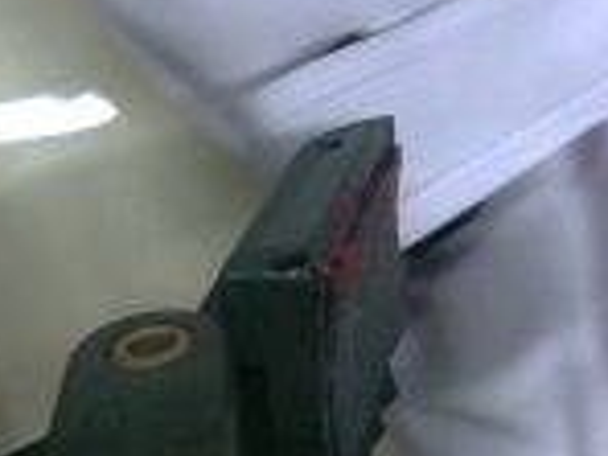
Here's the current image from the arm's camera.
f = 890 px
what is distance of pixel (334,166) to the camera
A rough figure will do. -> 9 centimetres.
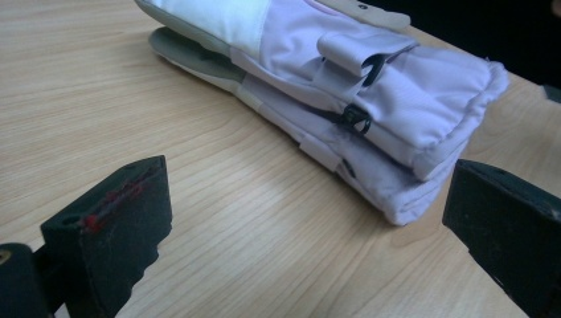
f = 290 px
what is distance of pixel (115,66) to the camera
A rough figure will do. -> 22 centimetres.
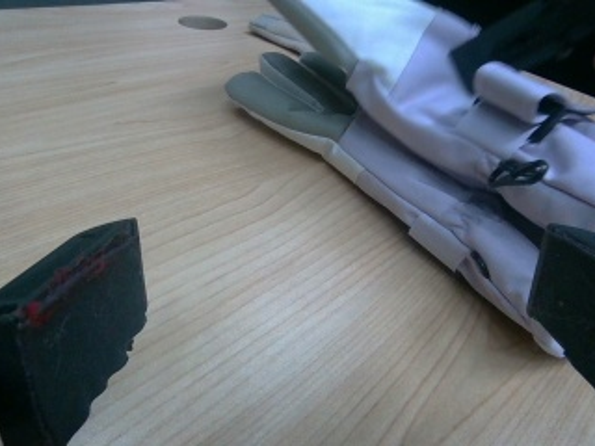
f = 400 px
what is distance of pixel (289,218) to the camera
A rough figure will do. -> 19 centimetres.
